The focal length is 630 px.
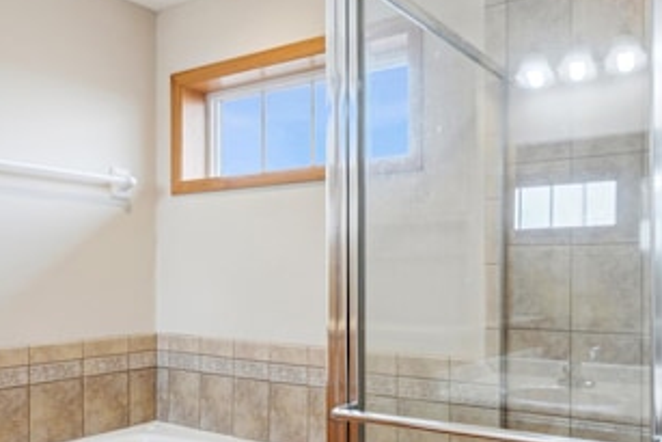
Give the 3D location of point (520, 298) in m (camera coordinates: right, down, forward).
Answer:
(0.46, 0.19, 1.44)

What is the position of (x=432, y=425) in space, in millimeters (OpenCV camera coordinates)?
(215, 433, 1271)

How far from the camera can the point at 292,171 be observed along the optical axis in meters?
2.64

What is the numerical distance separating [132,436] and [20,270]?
2.64ft

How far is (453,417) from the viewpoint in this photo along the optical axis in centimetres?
130

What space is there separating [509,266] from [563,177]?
0.89ft

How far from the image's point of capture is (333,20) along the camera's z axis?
148cm

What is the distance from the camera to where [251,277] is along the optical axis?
2764mm

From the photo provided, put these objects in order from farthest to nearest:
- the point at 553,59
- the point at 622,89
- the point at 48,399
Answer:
the point at 48,399, the point at 553,59, the point at 622,89

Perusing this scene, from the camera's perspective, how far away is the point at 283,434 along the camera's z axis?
2.55m

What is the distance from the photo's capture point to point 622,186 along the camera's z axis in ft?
3.74

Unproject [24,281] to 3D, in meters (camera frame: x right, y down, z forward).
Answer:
(-1.17, 0.26, 2.73)

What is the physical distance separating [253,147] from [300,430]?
1.27 meters

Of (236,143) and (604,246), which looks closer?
(604,246)

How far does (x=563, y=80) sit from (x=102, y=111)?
2248 millimetres

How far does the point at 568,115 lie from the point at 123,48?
7.75 ft

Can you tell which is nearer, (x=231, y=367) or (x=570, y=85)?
(x=570, y=85)

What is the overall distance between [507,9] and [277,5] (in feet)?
5.07

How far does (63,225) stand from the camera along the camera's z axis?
286 cm

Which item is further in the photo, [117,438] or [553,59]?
[117,438]

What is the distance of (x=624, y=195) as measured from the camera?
3.70 ft

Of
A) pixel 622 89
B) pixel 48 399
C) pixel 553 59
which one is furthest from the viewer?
pixel 48 399

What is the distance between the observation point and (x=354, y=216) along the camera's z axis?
1431 mm
